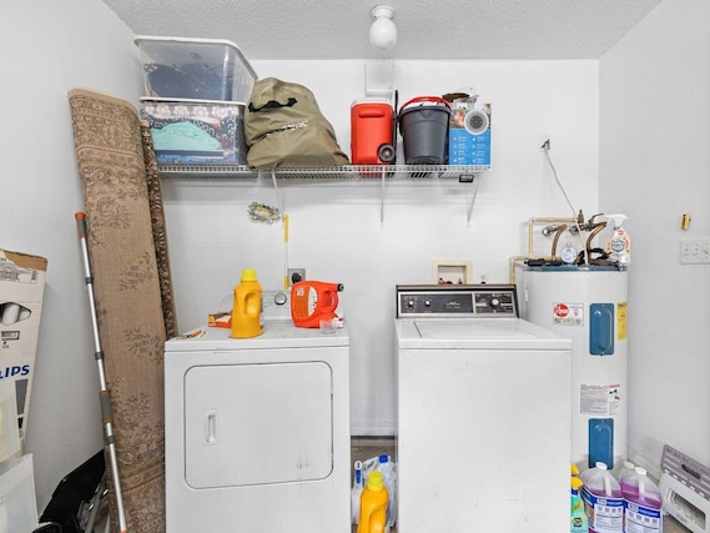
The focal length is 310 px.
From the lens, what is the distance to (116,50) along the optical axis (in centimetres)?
178

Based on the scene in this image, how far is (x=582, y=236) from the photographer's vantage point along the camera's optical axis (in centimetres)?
195

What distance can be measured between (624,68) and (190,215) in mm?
2853

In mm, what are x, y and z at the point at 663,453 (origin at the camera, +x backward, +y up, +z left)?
(-1500, -920, -1517)

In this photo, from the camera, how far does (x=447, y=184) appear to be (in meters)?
2.08

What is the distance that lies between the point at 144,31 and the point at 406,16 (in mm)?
1548

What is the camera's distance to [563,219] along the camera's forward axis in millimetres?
2032

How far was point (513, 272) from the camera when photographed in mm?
2066

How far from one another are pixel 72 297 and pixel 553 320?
236cm

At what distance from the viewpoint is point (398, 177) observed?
2050 millimetres

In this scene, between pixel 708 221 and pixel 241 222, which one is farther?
pixel 241 222

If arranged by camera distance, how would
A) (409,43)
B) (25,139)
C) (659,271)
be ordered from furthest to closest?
(409,43), (659,271), (25,139)

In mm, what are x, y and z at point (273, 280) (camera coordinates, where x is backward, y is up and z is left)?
(-2131, -92, 542)

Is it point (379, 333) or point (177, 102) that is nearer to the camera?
point (177, 102)

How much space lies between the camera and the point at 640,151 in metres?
1.74

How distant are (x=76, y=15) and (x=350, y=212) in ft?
5.40

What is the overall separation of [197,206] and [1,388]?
1.42m

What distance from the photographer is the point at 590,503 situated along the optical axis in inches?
54.4

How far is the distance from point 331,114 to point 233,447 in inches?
76.8

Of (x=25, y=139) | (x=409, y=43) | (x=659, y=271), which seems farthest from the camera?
(x=409, y=43)

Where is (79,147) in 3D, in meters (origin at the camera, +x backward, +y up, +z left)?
(-1.44, 0.53, 1.23)

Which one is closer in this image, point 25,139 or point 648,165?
point 25,139

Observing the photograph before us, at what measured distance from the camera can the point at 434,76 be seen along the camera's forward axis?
208cm
